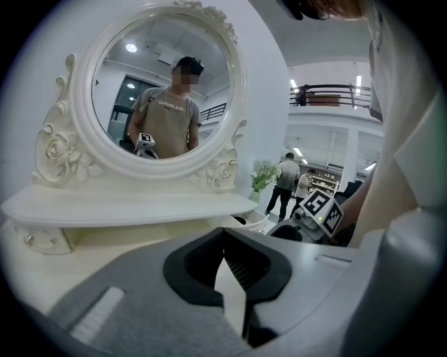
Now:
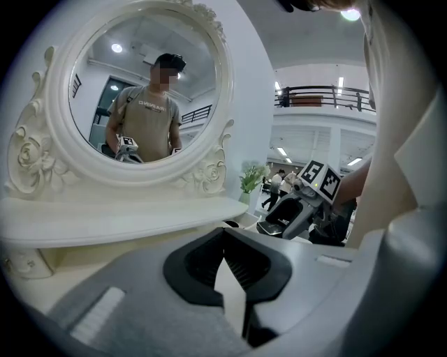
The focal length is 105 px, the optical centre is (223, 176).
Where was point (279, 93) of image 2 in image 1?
[296, 91]
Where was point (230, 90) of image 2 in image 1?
[243, 90]
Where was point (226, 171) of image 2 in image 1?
[238, 170]
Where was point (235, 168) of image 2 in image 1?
[247, 167]
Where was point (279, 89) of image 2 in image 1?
[295, 87]
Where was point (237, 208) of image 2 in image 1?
[246, 205]
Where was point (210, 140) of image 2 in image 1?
[223, 139]
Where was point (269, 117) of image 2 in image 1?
[284, 117]
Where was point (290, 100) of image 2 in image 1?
[307, 99]
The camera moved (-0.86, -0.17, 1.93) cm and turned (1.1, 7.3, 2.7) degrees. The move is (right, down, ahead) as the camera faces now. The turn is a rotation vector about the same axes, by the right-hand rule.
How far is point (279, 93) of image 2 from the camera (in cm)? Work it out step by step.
In image 1: (296, 91)
Lens distortion: too large to triangulate
Estimated depth: about 268.2 cm
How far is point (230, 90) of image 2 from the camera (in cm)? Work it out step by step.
In image 1: (243, 90)
Lens distortion: too large to triangulate
Estimated depth: about 35.3 cm
